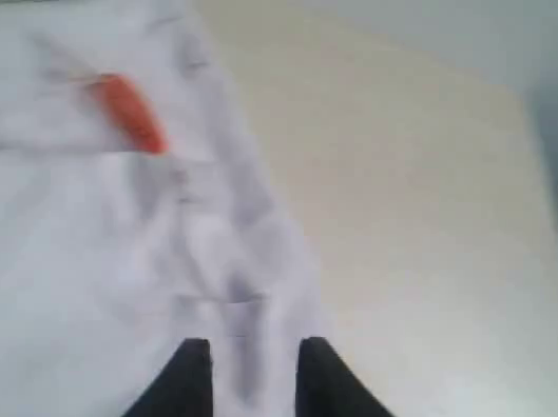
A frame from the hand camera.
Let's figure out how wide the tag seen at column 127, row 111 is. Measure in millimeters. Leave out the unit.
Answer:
22
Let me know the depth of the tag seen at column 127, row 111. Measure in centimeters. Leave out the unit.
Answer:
27.3
